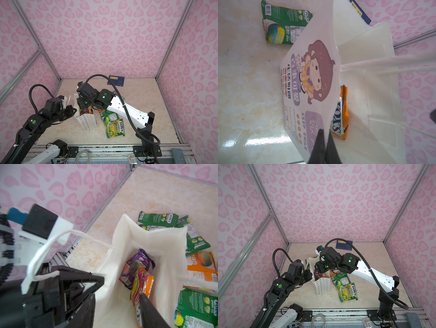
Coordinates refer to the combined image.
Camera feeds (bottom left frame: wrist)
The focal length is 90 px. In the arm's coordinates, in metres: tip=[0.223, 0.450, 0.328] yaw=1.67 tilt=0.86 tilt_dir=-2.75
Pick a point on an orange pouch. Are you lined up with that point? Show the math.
Orange pouch: at (201, 269)
Spot straight below the gripper: (134, 288)
Error right in the picture: about 0.212 m
Error up in the picture: about 0.052 m
Picture right, in the arm's axes = (cos(yaw), sin(yaw)) = (cos(1.67), sin(1.67)) = (-0.099, 0.995)
Picture up, in the arm's axes = (-sin(yaw), cos(yaw)) = (-0.995, -0.099)
Move = error right * picture right + error up * picture up = 0.212 * (-0.099, 0.995) + 0.052 * (-0.995, -0.099) = (-0.073, 0.206) m
Goal = tip + move = (0.223, 0.450) + (-0.073, 0.206) = (0.150, 0.656) m
Distance to move = sqrt((-0.073)^2 + 0.206^2) = 0.219 m
Lined up (within 0.02 m)? 0.219 >= 0.02, so no
